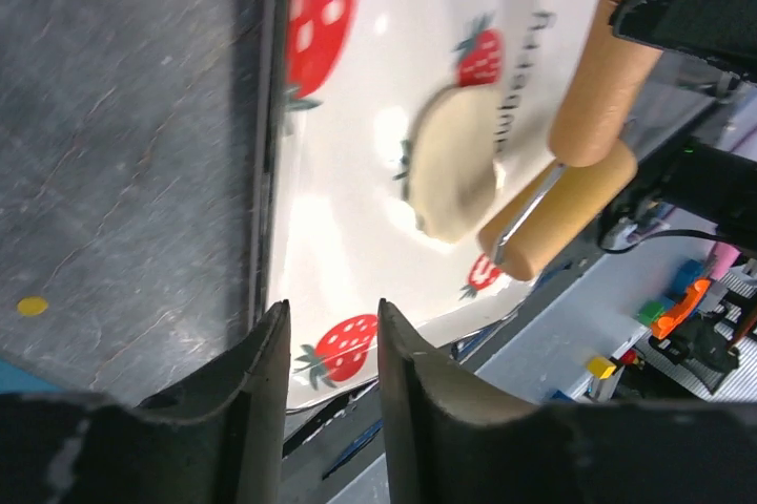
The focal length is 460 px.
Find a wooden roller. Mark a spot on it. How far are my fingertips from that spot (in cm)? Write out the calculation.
Where the fingertips would meet: at (334, 310), depth ≈ 14.9 cm
Wooden roller: at (616, 63), depth ≈ 17.1 cm
Forward = object depth − fingertip depth = 17.1 − 14.9 = 2.2 cm
Right of the fingertips ≈ 10.7 cm
Down from the fingertips ≈ -9.1 cm
Distance = √(forward² + right² + down²) = √(2.2² + 10.7² + (-9.1)²) = 14.2 cm
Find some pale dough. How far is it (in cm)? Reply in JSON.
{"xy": [452, 177], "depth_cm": 26.2}
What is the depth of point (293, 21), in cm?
16.2
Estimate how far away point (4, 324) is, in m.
0.16
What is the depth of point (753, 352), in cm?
322.2
